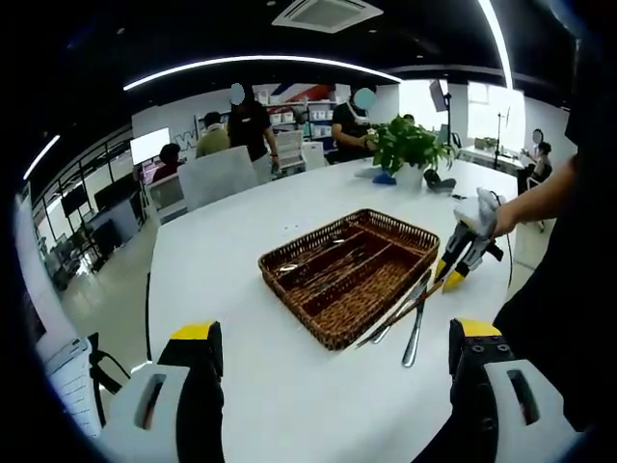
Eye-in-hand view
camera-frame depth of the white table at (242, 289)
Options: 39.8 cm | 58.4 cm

39.8 cm

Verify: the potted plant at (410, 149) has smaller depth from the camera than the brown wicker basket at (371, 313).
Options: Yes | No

No

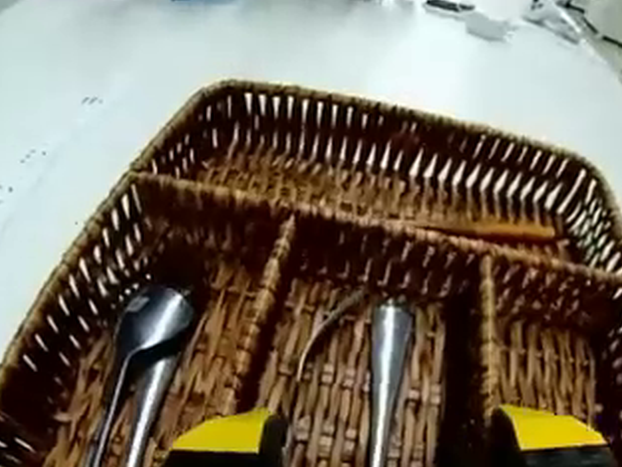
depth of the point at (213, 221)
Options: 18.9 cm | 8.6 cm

18.9 cm

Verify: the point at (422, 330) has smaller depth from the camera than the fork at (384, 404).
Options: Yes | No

No

